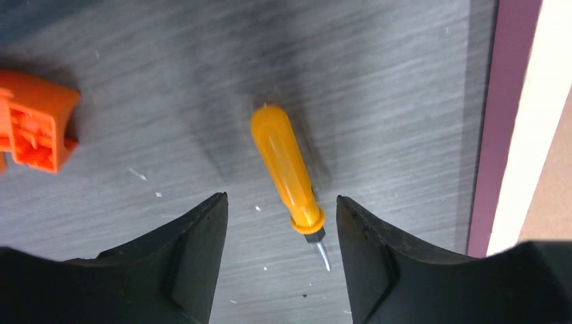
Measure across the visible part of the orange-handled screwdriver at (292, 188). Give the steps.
Real span ~ 1.6 cm
Opposite edges: (279, 194), (310, 181)
Span in the image = sqrt((310 - 279)**2 + (194 - 181)**2) = 34 px
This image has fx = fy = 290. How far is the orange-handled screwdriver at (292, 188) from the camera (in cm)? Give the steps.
Depth = focal length * real span / span in the image = 290 * 1.6 / 34 = 13.6 cm
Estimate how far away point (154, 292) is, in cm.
6.5
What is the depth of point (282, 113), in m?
0.122
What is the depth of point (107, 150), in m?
0.140
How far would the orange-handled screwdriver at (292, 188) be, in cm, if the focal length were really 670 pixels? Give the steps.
Depth = focal length * real span / span in the image = 670 * 1.6 / 34 = 31.5 cm
